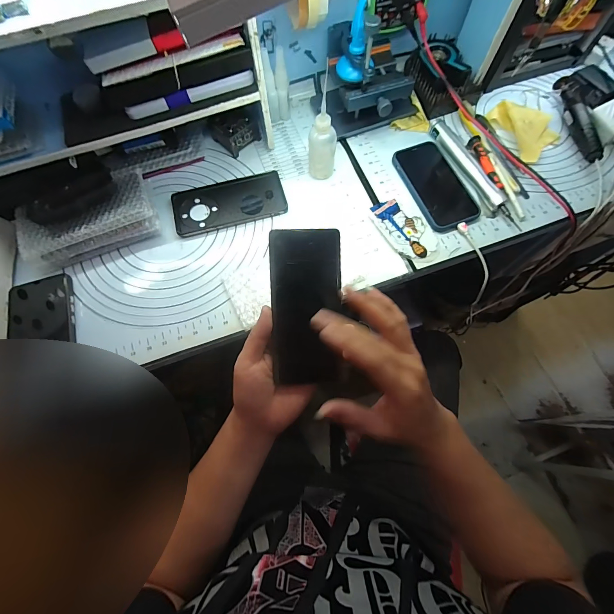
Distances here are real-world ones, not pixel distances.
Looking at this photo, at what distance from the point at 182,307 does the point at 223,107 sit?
0.892ft

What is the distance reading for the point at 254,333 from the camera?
308 millimetres

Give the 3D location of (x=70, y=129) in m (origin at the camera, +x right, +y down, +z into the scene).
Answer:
(-0.302, -0.226, 0.388)

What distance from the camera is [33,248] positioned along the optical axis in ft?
1.266

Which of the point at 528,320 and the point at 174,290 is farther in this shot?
the point at 528,320

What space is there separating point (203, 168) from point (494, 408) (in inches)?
43.97

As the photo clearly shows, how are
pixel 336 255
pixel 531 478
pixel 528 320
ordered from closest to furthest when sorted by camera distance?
pixel 336 255 < pixel 531 478 < pixel 528 320

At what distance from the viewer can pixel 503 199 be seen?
0.421 m

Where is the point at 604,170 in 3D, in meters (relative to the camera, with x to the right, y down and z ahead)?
(0.447, -0.205, 0.458)

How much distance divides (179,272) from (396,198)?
1.086 feet

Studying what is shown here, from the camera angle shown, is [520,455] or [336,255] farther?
[520,455]

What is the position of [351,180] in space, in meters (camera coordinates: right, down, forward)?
(0.068, -0.192, 0.463)

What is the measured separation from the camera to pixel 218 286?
1.341 feet

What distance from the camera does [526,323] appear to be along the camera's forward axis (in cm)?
108.2

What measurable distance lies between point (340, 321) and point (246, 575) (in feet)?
0.763

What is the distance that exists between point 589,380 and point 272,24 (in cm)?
137.9

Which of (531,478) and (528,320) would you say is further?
(528,320)

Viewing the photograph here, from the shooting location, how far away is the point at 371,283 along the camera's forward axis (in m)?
0.404

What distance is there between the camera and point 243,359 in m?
0.310

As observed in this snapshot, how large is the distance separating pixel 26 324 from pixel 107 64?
340 mm

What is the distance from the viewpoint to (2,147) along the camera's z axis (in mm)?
365

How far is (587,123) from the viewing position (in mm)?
462

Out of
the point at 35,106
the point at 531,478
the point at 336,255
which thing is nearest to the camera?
the point at 336,255
